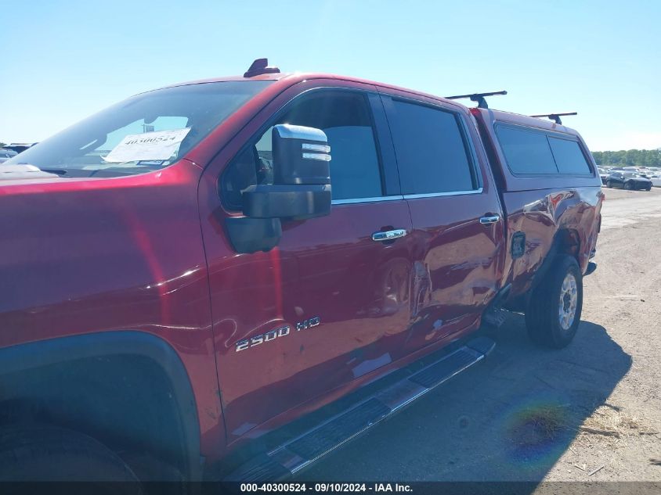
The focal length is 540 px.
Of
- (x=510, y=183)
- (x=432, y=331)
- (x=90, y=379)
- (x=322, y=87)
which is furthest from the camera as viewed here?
(x=510, y=183)

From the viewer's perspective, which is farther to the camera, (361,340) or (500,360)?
(500,360)

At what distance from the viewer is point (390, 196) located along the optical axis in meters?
3.06

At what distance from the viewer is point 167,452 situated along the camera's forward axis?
6.59 ft

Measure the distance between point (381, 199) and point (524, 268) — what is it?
87.5 inches

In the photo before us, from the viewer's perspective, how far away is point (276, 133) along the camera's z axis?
2002mm

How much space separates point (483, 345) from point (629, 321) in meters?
3.03

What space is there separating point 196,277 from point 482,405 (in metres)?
2.84

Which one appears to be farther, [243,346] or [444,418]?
[444,418]

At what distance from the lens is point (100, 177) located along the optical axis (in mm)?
2126

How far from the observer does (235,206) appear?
2.18 meters

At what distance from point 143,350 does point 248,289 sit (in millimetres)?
489

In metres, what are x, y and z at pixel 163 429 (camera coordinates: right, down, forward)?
(-0.62, 0.67, 1.99)

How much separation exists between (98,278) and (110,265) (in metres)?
0.06

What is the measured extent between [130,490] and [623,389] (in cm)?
394

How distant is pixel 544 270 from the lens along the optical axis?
16.8ft

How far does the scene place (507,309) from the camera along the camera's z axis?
533cm

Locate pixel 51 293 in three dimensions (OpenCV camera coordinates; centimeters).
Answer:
(-81, 13, 156)

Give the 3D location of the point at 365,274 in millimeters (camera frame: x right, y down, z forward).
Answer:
(177, 135, 2735)

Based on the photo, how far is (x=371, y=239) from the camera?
2.78m

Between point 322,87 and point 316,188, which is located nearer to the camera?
point 316,188

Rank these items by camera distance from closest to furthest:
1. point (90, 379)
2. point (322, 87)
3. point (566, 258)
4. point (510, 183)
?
point (90, 379), point (322, 87), point (510, 183), point (566, 258)

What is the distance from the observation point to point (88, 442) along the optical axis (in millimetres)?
1748
